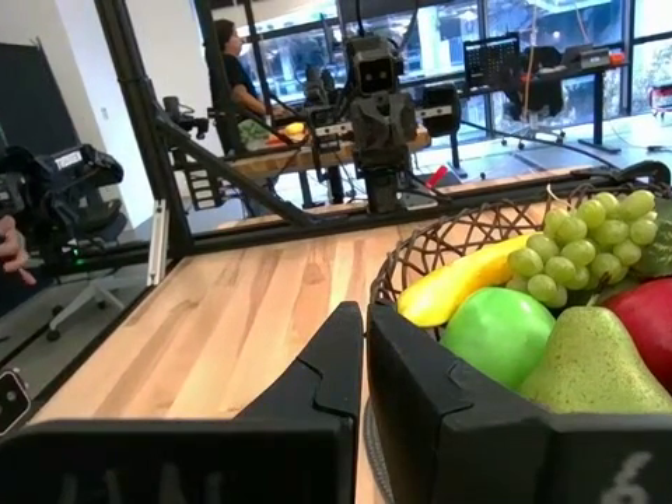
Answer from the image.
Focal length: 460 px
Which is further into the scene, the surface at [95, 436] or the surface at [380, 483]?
the surface at [380, 483]
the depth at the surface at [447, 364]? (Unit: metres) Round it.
approximately 0.07 meters
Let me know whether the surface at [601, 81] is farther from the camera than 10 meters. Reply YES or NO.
NO
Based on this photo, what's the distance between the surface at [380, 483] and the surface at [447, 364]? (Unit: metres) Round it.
approximately 0.23 meters
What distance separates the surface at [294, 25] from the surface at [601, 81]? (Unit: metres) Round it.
approximately 3.08 meters
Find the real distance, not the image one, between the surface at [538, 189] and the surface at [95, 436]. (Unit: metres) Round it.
approximately 0.84 meters
